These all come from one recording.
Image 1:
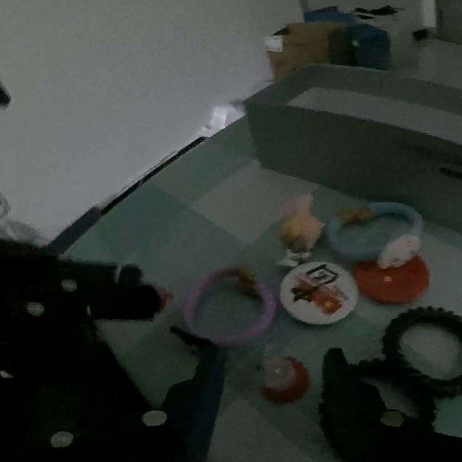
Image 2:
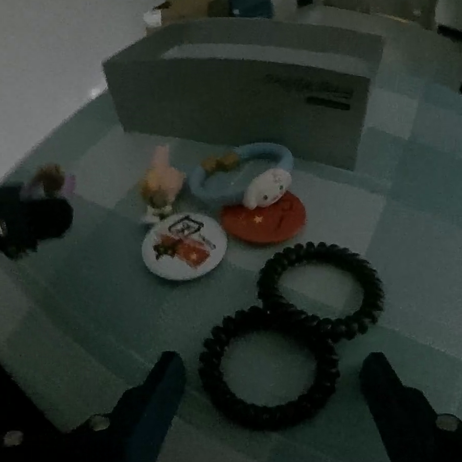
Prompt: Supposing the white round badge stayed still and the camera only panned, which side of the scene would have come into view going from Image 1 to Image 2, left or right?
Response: Right.

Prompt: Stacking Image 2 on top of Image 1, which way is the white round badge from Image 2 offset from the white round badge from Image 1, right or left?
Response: Left.

